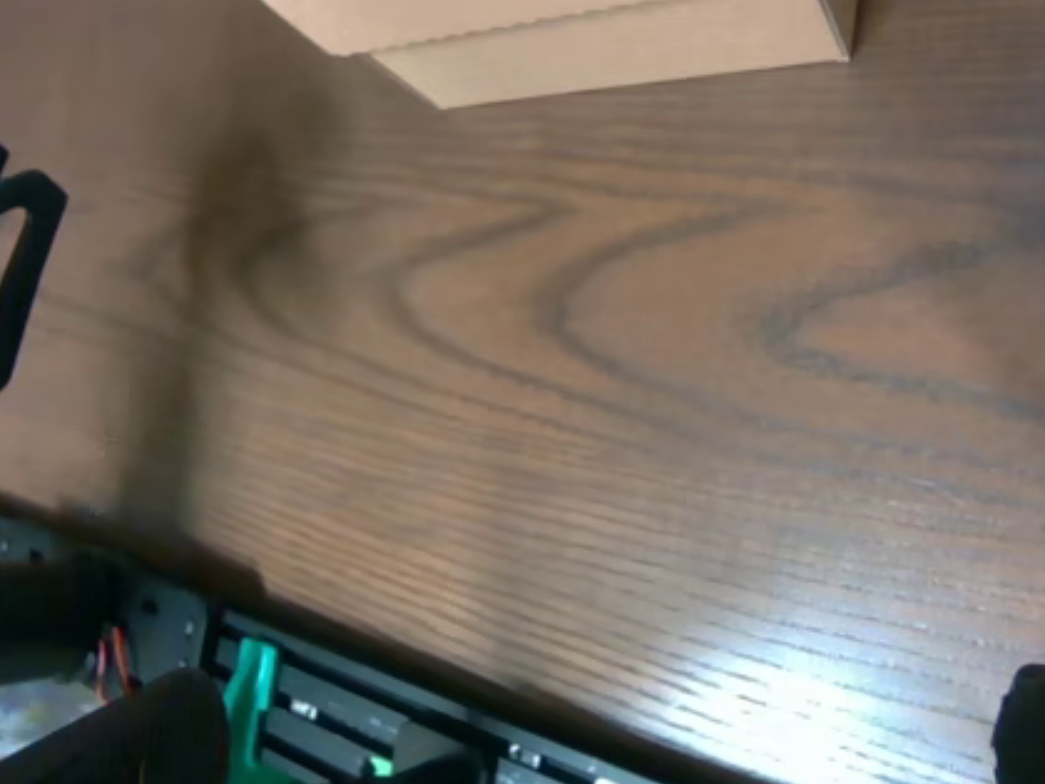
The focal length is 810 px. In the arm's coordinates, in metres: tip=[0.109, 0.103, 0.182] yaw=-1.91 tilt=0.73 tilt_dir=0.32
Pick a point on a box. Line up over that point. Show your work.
Box: pixel (483, 48)
Where the gripper would land: (889, 608)
Offset right in the image ≈ -0.133 m
Offset up in the image ≈ 0.208 m
Image right, in the arm's axes = (cos(yaw), sin(yaw)) = (cos(-1.91), sin(-1.91)) = (-0.333, -0.943)
Image up, in the arm's axes = (-sin(yaw), cos(yaw)) = (0.943, -0.333)
Move = offset right × image right + offset up × image up = -0.133 × (-0.333, -0.943) + 0.208 × (0.943, -0.333) = (0.240, 0.056) m
Target = tip + move = (0.109, 0.103) + (0.240, 0.056) = (0.349, 0.159) m
Length of the move = √(0.240² + 0.056²) = 0.246 m
Lined up before the move (within 0.02 m)? 0.246 ≥ 0.02, so no
